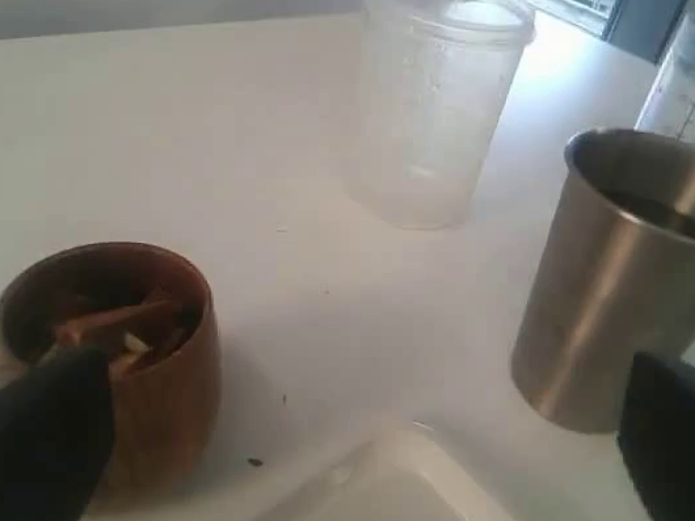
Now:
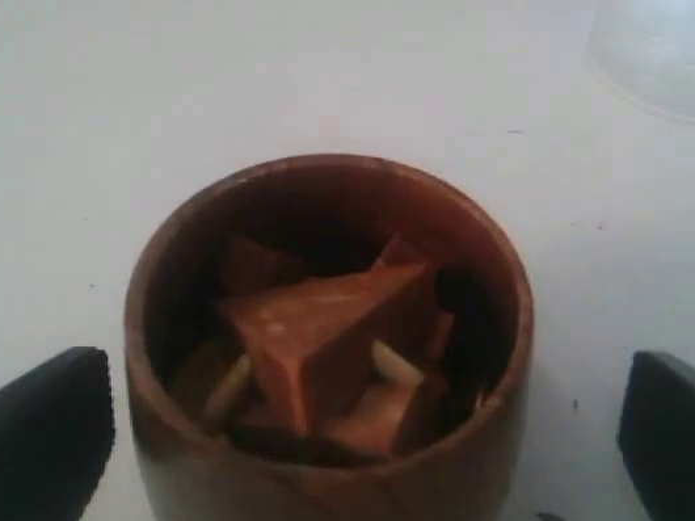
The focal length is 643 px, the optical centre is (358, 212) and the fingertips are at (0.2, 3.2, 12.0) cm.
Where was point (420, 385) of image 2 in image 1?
[146, 351]
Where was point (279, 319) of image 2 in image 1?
[76, 319]
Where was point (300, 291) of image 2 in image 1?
[93, 313]
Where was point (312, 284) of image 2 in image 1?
[101, 311]
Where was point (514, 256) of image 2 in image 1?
[208, 289]
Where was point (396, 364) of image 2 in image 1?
[136, 343]
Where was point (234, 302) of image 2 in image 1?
[53, 320]
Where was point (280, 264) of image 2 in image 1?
[85, 303]
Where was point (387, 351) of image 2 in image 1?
[132, 337]
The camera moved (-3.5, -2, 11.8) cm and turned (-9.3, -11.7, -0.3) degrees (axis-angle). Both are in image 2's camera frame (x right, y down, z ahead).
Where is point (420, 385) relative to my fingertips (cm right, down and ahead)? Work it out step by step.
Match in image 1: (146, 351)
Lens distortion: small
Corrected for the turn = (146, 351) rotated by (9.3, 11.7, 0.3) degrees = (287, 240)
Parallax in y = 240 - 385 = -145 px
Pixels from centre = 240 - 212 = 28 px
Depth = (focal length * move down - pixels from centre * move ahead) / parallax = (643 * (-2) - 28 * 11.8) / (-145) = (-1286 - 330.4) / (-145) = -1616.4 / (-145) = 11.1 cm
Right of the camera = (x - centre x) * depth / focal length = (420 - 358) * 11.1 / 643 = 1.1 cm
Down from the camera = (y - centre y) * depth / focal length = (385 - 212) * 11.1 / 643 = 3.0 cm
Offset = (right, down, depth) - fingertips = (1.1, 3.0, 11.1) - (0.2, 3.2, 12.0) = (0.9, -0.2, -0.9) cm
Would the fingertips close on that exact spot? yes
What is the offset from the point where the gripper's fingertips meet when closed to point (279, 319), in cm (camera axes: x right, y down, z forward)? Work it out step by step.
Match in image 1: (76, 319)
Lens distortion: small
Corrected for the turn = (76, 319) rotated by (9.3, 11.7, 0.3) degrees = (224, 209)
Parallax in y = 209 - 319 = -110 px
Pixels from centre = 209 - 212 = -3 px
Depth = (focal length * move down - pixels from centre * move ahead) / parallax = (643 * (-2) - (-3) * 11.8) / (-110) = (-1286 - (-35.4)) / (-110) = -1250.6 / (-110) = 11.4 cm
Right of the camera = (x - centre x) * depth / focal length = (279 - 358) * 11.4 / 643 = -1.4 cm
Down from the camera = (y - centre y) * depth / focal length = (319 - 212) * 11.4 / 643 = 1.9 cm
Offset = (right, down, depth) - fingertips = (-1.4, 1.9, 11.4) - (0.2, 3.2, 12.0) = (-1.6, -1.3, -0.6) cm
Would the fingertips close on that exact spot? maybe
